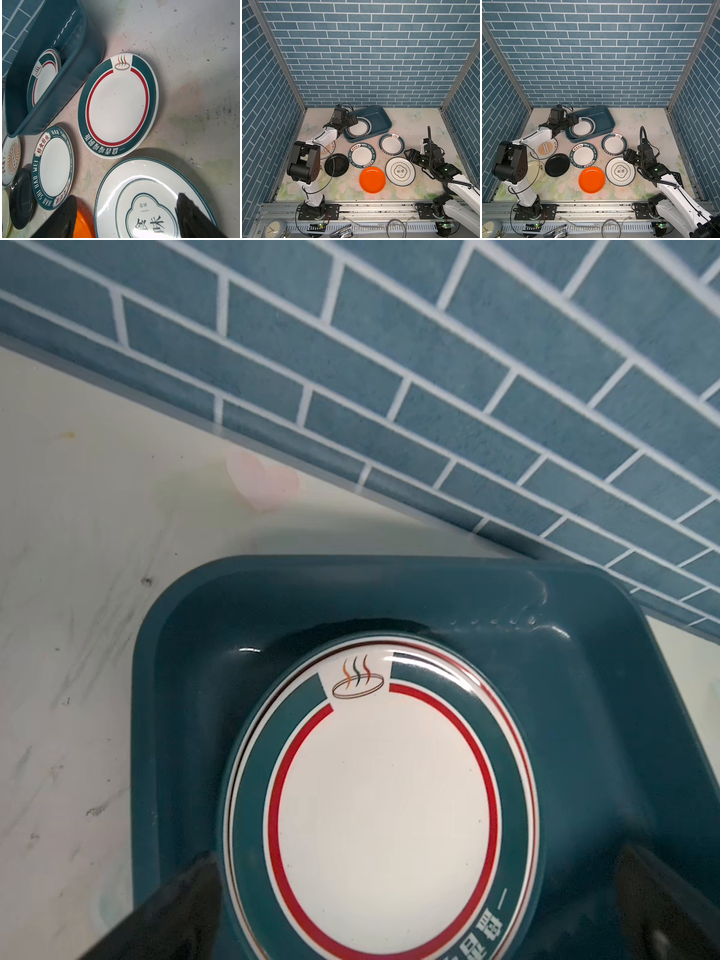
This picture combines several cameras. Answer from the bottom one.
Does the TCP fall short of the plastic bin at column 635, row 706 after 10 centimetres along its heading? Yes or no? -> Yes.
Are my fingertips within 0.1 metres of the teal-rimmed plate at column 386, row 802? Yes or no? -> No.
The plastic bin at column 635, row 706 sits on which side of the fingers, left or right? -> Right.
